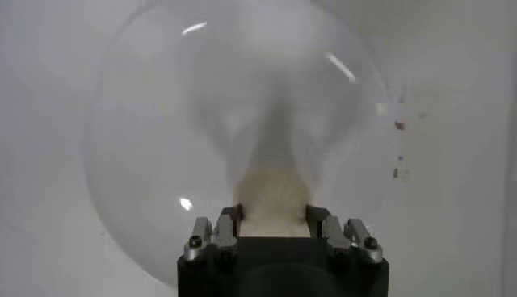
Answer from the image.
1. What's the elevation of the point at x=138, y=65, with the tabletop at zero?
Approx. 17 millimetres
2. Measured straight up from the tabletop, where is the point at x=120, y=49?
Approx. 23 millimetres
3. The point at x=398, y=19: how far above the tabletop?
Approx. 0 millimetres
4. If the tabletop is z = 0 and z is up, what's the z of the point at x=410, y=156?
Approx. 0 millimetres
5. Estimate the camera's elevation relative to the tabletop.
Approx. 287 millimetres
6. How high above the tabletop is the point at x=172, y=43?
Approx. 15 millimetres
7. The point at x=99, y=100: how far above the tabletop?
Approx. 21 millimetres
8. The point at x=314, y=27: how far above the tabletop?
Approx. 24 millimetres
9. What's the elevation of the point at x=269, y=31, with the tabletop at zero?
Approx. 17 millimetres
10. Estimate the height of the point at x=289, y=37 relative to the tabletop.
Approx. 16 millimetres
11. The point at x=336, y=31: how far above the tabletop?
Approx. 26 millimetres
